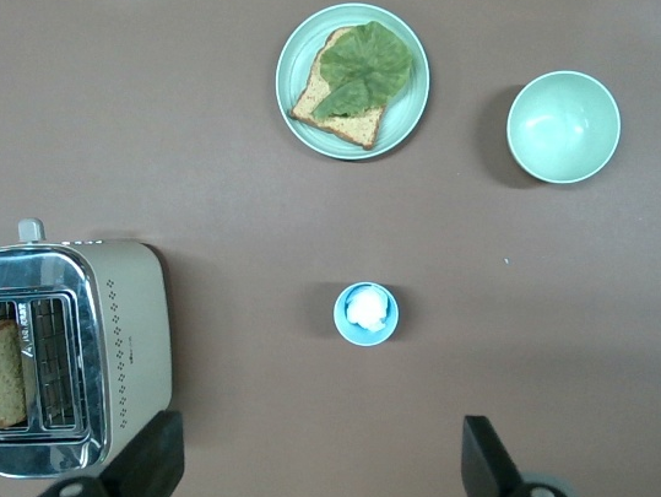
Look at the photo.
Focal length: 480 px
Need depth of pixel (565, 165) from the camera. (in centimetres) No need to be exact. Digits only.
60

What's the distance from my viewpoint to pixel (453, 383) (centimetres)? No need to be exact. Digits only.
64

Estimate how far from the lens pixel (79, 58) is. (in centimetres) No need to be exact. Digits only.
68

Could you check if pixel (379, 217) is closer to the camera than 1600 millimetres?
Yes

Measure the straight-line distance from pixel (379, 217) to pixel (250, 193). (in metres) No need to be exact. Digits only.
0.18

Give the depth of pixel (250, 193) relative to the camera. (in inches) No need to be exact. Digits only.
26

